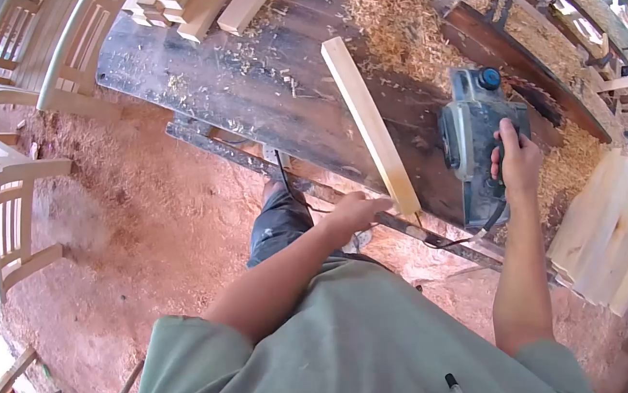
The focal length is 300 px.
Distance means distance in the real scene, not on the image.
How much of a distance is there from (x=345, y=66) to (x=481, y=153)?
0.30m

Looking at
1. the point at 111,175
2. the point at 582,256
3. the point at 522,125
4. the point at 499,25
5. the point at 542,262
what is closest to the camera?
the point at 542,262

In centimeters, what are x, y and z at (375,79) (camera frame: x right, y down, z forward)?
(12.1, -24.5, 57.2)

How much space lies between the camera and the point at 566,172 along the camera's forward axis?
0.59 m

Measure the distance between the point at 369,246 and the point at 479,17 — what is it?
3.506ft

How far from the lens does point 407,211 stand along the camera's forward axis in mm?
555

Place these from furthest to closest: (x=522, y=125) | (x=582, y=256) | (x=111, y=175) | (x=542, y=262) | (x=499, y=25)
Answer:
(x=111, y=175), (x=499, y=25), (x=582, y=256), (x=522, y=125), (x=542, y=262)

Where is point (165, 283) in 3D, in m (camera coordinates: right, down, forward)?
(-0.769, 0.415, 1.324)

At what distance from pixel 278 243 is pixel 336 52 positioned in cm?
38.4

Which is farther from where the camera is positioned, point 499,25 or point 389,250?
point 389,250

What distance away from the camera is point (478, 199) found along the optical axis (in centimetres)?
51.3

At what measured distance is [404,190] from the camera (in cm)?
55.0

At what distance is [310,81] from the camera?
0.57 m

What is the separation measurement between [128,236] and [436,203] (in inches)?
55.19

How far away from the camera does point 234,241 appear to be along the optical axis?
4.384 ft

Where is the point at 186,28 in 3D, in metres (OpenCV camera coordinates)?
(-0.274, -0.345, 0.504)

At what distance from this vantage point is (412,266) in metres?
1.34

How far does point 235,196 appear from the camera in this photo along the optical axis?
4.282 ft

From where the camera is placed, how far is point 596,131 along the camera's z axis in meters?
0.52

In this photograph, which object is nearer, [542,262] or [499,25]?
[542,262]

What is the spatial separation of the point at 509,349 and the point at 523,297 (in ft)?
0.27

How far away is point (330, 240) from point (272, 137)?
0.810ft

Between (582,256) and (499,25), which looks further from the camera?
(499,25)
